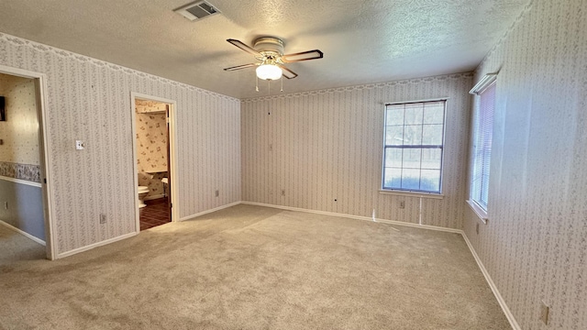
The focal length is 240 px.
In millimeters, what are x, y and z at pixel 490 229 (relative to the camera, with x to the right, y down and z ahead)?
(2023, 665, 2484)

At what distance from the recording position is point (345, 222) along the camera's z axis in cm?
432

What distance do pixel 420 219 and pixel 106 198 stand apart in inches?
189

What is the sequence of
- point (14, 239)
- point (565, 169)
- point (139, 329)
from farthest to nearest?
1. point (14, 239)
2. point (139, 329)
3. point (565, 169)

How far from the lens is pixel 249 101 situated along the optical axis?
18.1 ft

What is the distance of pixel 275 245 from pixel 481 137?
2996 mm

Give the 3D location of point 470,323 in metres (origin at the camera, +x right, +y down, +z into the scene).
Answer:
(1.34, 1.20, 1.83)

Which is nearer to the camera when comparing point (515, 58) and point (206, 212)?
point (515, 58)

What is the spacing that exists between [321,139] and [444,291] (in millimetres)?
3197

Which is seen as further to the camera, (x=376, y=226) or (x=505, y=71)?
(x=376, y=226)

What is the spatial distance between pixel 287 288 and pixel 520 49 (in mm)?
2868

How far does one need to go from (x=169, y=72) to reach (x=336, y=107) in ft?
9.49

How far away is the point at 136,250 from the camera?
3.07 m

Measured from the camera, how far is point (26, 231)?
354 cm

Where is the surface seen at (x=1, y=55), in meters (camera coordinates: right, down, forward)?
(-2.91, -1.09, 2.41)

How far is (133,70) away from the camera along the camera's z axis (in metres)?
3.53

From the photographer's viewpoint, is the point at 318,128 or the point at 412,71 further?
the point at 318,128

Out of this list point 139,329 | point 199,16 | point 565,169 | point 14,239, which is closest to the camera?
point 565,169

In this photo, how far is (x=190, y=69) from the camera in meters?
3.47

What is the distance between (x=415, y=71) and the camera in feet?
11.7

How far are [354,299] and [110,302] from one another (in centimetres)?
207

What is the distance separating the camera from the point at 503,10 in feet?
6.50

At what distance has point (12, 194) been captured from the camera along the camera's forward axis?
367 centimetres
